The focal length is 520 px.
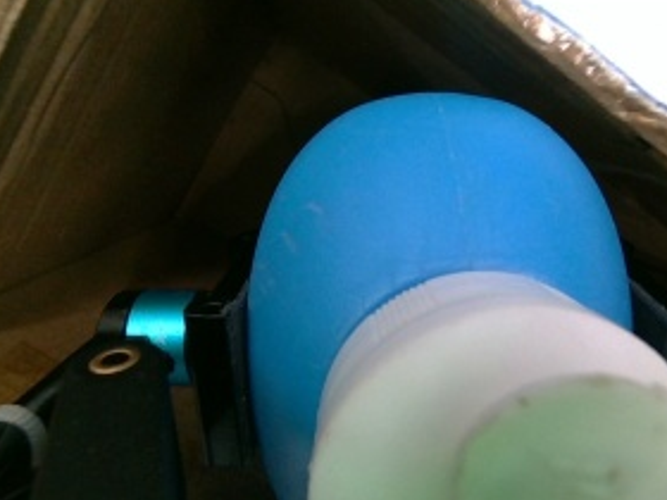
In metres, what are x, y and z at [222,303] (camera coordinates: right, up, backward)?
(-0.018, -0.009, -0.086)

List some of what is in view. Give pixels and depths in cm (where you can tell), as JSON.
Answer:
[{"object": "white cap", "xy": [506, 425]}, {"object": "box", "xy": [89, 146]}, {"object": "bottle", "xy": [434, 227], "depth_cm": 7.4}]

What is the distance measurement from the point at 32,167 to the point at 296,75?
147 mm

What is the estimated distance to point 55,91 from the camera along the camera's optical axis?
0.09 meters

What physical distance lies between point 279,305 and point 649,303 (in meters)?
0.06

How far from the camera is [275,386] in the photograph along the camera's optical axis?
8.1 cm

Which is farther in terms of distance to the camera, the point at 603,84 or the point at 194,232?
the point at 194,232

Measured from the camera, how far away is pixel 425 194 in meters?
0.08

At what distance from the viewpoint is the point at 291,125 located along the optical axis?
0.756ft

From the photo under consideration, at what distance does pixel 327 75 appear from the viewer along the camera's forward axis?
0.736 feet

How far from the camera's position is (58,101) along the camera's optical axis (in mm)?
92

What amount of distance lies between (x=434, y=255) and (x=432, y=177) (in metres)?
0.01

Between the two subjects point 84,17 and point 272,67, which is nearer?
point 84,17

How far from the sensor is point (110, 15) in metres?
0.09

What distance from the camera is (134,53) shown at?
110mm

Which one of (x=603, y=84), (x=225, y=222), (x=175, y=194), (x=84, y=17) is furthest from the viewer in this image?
(x=225, y=222)

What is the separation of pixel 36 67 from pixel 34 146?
1.7cm

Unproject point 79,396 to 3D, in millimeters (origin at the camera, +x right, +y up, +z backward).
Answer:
(-32, -18, -68)
